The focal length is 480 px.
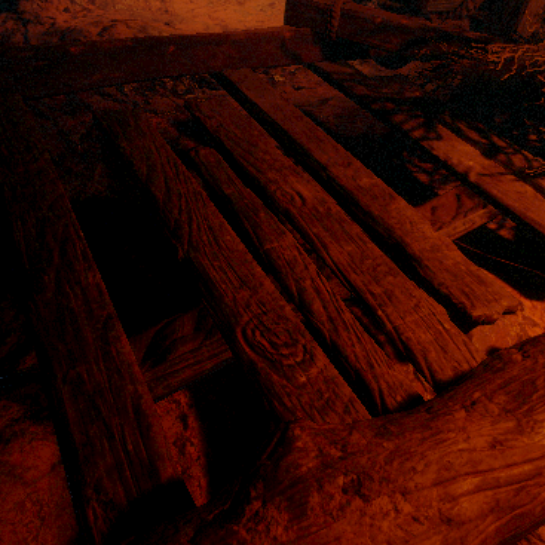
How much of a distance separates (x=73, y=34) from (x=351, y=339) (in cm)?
381

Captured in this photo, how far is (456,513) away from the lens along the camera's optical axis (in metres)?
0.89

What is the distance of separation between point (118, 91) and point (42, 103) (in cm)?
57

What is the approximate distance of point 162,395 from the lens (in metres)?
1.37

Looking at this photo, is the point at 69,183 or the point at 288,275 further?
the point at 69,183

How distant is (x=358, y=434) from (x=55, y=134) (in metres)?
2.84

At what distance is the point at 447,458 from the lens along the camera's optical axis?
3.10 feet

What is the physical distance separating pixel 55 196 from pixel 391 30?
7.20ft

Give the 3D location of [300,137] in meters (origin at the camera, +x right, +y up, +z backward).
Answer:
(0.13, 0.67, -2.43)

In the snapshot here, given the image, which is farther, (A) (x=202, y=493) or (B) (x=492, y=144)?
(B) (x=492, y=144)

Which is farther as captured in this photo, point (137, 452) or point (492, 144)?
point (492, 144)

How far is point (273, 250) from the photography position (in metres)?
1.80

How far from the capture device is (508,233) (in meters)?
2.85

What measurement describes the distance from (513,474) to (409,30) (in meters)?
2.65

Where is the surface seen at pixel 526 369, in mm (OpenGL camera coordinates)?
(631, -245, -1208)

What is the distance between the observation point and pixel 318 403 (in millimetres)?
1325

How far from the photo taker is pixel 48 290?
4.80 feet

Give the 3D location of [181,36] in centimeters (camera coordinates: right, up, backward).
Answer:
(-51, 129, -268)

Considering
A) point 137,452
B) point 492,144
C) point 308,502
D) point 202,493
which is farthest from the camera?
point 492,144

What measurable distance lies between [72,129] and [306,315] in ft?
7.47

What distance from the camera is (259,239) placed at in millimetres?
1832

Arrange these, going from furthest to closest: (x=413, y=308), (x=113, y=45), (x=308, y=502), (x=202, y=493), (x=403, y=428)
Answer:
(x=113, y=45) > (x=413, y=308) > (x=202, y=493) > (x=403, y=428) > (x=308, y=502)

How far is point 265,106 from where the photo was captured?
263 centimetres
